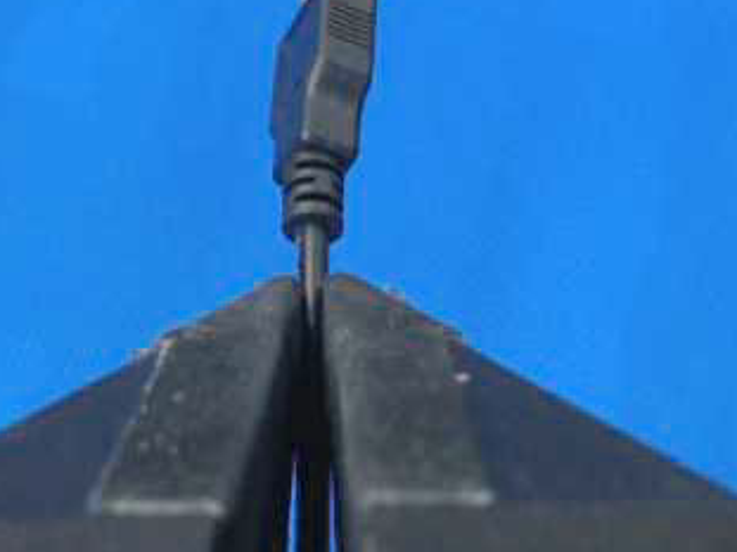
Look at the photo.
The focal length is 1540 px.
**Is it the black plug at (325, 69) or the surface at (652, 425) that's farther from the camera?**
the surface at (652, 425)

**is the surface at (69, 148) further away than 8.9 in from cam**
yes

